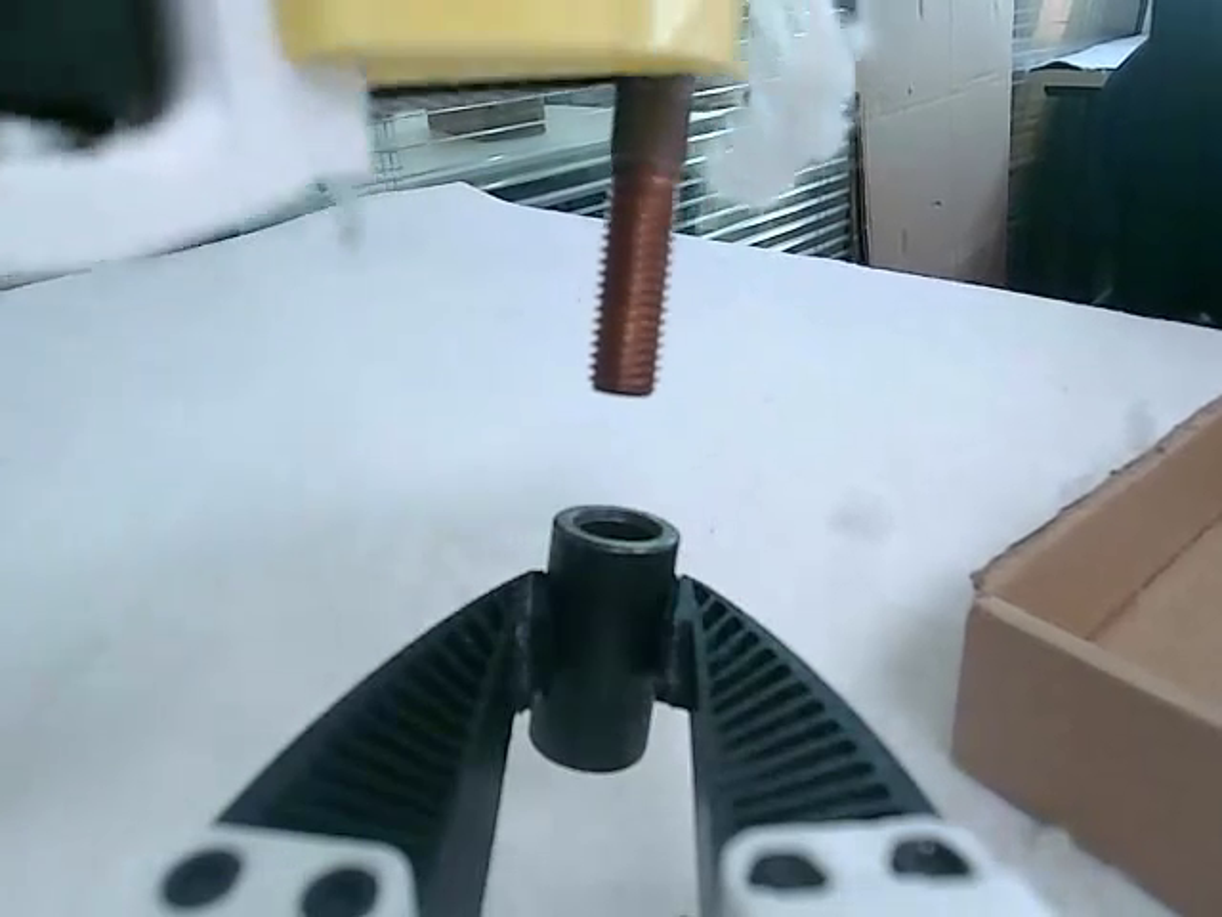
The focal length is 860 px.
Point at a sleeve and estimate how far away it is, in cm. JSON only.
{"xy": [606, 640], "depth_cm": 12.0}
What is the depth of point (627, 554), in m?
0.117
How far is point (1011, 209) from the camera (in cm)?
115.5
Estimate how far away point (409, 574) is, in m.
0.246
